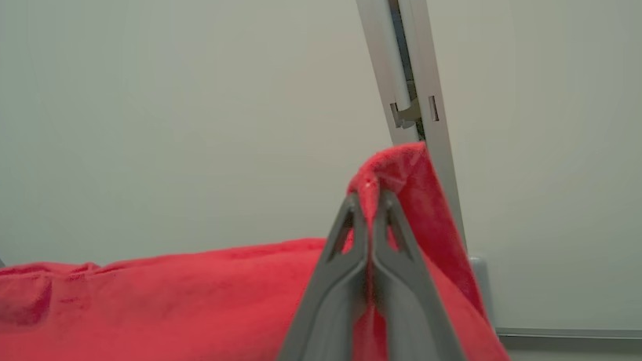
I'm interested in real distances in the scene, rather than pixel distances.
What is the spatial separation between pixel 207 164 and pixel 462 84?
1.346 ft

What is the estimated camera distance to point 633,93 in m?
0.419

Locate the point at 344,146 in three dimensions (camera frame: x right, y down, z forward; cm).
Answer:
(3.6, -5.0, 56.4)

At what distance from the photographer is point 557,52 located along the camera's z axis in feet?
1.395

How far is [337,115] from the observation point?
0.545 meters

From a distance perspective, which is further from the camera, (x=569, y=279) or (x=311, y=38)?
(x=569, y=279)

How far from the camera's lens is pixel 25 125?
0.715 meters

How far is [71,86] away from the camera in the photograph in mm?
648

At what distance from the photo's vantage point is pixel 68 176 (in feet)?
2.441

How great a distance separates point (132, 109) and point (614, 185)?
0.711 metres

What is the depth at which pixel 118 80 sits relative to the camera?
2.031 feet

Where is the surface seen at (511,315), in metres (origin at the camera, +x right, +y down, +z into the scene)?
(0.314, 0.222, 0.613)

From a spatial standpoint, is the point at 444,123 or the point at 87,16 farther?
the point at 87,16

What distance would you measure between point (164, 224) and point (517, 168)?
60.3cm

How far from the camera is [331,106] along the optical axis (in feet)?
1.775

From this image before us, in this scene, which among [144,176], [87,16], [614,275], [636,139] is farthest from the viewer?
[144,176]

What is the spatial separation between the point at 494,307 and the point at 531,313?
0.059 meters
